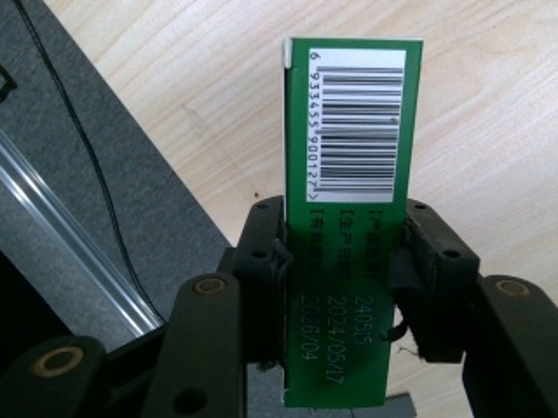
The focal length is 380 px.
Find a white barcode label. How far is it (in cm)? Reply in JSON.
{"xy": [354, 75], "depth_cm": 8.0}
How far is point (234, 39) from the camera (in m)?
0.208
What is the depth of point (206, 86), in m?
0.217
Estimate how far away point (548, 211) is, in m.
0.220
